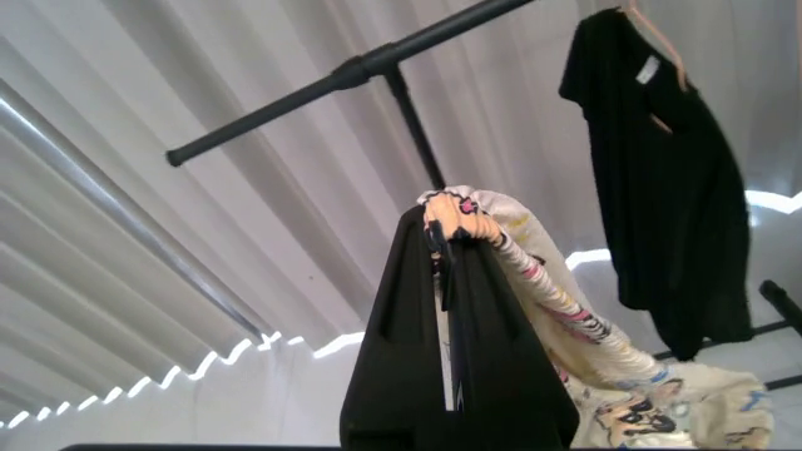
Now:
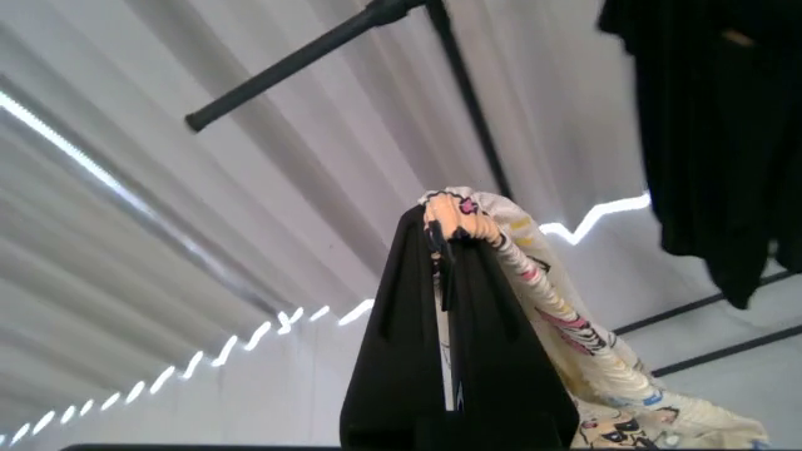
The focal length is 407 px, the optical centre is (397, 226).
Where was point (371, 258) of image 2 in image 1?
[350, 292]
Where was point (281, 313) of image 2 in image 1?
[262, 333]
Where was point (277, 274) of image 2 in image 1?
[260, 294]
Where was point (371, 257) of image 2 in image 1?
[350, 290]
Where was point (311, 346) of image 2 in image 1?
[287, 368]
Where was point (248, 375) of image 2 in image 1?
[224, 390]
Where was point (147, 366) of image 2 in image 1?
[126, 373]
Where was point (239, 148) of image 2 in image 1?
[232, 174]
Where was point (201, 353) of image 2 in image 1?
[178, 367]
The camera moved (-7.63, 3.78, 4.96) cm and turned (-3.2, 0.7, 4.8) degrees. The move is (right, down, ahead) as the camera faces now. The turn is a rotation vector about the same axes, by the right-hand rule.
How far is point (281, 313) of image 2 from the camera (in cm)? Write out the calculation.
Same point in image 1: (262, 333)
Lens distortion: small
Corrected for the turn = (262, 333) rotated by (3.2, -0.7, -4.8) degrees = (267, 320)
Shift in x = 267 - 281 = -14 px
Pixels from centre = 267 - 397 = -130 px
Depth = (focal length * move right - pixels from centre * move ahead) / shift = (407 * (-7.63) - (-130) * 4.96) / (-14) = (-3105.41 - (-644.8)) / (-14) = -2460.61 / (-14) = 175.8 cm
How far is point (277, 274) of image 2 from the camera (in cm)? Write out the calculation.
Same point in image 1: (260, 294)
Lens distortion: small
Corrected for the turn = (260, 294) rotated by (3.2, -0.7, -4.8) degrees = (261, 282)
Shift in x = 261 - 277 = -16 px
Pixels from centre = 261 - 397 = -136 px
Depth = (focal length * move right - pixels from centre * move ahead) / shift = (407 * (-7.63) - (-136) * 4.96) / (-16) = (-3105.41 - (-674.56)) / (-16) = -2430.85 / (-16) = 151.9 cm
